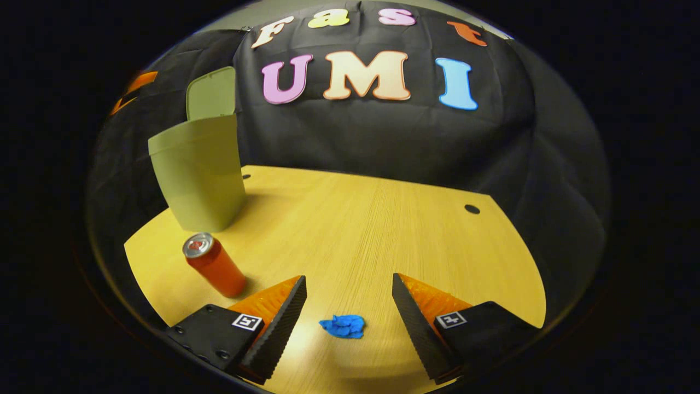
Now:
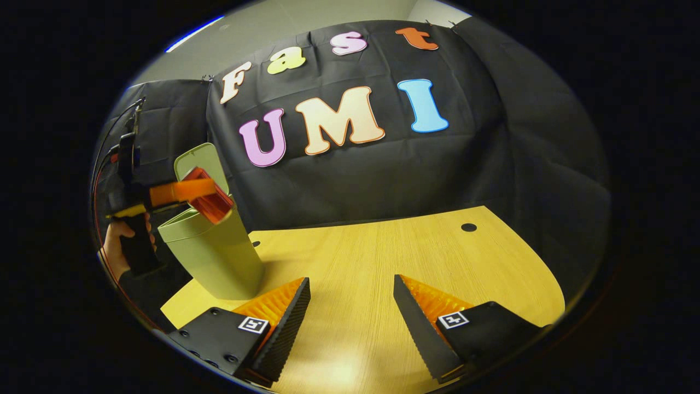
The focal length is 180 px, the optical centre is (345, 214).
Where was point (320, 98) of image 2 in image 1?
[354, 52]
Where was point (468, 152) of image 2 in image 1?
[489, 140]
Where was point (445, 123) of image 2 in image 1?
[474, 105]
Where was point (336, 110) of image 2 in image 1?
[366, 65]
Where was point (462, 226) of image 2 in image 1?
[466, 206]
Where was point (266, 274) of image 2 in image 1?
[245, 207]
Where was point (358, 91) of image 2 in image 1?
[394, 55]
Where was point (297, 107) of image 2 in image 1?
[328, 56]
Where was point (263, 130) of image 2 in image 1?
[286, 71]
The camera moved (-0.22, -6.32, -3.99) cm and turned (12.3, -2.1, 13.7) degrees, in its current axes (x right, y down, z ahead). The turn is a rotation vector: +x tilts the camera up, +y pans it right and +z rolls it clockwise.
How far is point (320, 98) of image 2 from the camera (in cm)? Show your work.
In image 1: (354, 52)
Lens distortion: too large to triangulate
Estimated depth ≈ 60.9 cm
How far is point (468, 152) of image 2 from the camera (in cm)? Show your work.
In image 1: (489, 140)
Lens distortion: too large to triangulate
Estimated depth ≈ 56.0 cm
